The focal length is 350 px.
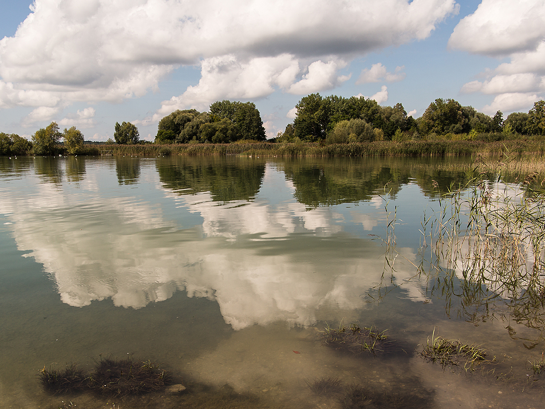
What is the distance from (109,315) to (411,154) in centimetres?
4824

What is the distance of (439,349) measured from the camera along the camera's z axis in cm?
385

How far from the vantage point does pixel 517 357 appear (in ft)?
12.3

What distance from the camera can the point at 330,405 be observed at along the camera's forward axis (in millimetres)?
3113

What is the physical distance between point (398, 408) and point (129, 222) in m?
8.74

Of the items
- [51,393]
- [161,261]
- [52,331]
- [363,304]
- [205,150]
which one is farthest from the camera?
[205,150]

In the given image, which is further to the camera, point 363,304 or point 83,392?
point 363,304

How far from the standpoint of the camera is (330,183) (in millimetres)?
19052

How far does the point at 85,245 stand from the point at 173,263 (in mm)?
2570

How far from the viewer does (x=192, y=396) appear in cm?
316

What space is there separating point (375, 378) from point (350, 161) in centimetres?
3551

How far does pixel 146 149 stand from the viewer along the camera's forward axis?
2686 inches

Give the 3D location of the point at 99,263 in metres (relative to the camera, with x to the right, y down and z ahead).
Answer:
(-3.31, 1.12, 6.56)

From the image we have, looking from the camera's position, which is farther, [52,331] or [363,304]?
[363,304]

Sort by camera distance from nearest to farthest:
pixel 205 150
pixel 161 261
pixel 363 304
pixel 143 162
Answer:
pixel 363 304 < pixel 161 261 < pixel 143 162 < pixel 205 150

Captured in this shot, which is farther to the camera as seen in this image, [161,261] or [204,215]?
[204,215]

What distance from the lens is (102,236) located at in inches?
333

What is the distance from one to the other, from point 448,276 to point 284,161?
120 feet

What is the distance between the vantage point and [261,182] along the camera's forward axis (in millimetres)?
19896

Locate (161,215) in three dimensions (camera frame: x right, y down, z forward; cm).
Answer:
(-352, 35, 1091)

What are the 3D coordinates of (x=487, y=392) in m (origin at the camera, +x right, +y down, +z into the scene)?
(1.97, 1.72, 3.23)

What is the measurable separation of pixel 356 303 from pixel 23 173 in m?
29.6

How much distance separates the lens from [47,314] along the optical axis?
15.2 feet
